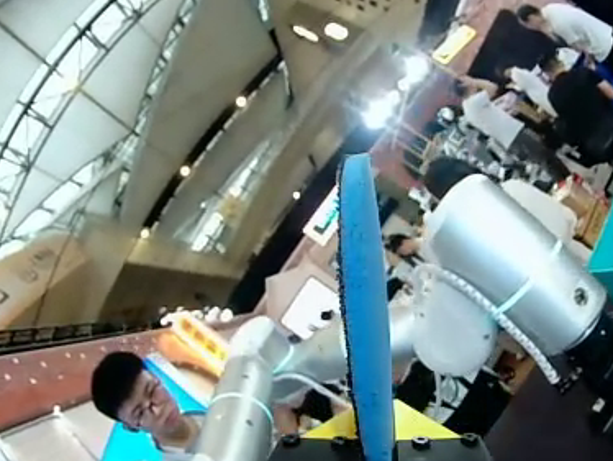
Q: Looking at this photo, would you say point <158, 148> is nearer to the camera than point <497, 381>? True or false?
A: False.
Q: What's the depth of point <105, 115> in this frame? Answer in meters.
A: 4.21 metres.
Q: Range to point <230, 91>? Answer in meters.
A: 5.70 metres.
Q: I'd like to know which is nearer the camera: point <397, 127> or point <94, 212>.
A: Point <94, 212>.
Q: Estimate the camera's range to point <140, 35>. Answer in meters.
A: 3.88 metres.
